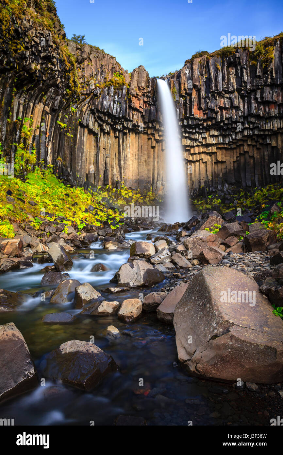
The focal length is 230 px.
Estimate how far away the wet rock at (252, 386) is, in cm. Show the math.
Edge pixels: (245, 385), (258, 388)
True size ≈ 19.2 cm
Size in the image = √((258 - 245)² + (388 - 385)²) = 13 px
Distance = focal length × true size / size in the image = 230 × 19.2 / 13 = 339.7 cm
